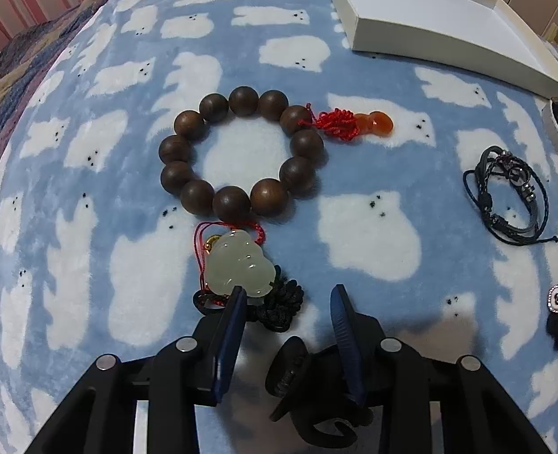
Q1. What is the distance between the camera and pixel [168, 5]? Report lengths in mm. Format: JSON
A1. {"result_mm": 225}

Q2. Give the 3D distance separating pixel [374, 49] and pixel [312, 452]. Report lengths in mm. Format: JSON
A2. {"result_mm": 279}

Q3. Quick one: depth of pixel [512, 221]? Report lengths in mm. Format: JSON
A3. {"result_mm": 139}

